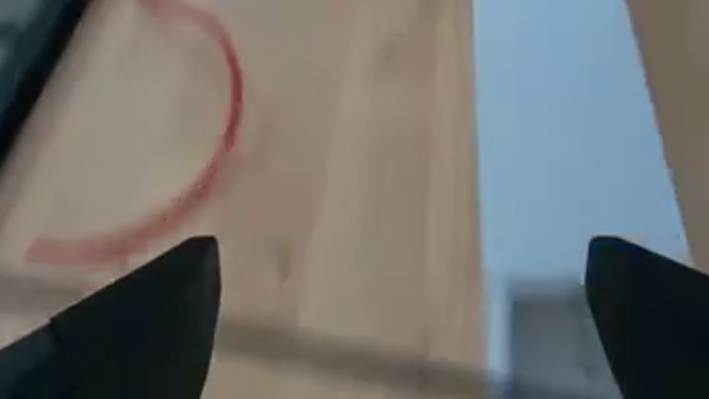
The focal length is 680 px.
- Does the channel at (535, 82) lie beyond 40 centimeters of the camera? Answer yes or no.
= no
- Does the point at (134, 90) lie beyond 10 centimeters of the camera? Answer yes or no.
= yes
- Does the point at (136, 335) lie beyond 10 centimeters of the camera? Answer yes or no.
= no
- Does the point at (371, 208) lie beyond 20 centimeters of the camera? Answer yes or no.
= yes
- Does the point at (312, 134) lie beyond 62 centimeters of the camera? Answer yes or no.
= no
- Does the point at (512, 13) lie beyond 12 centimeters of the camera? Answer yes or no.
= yes
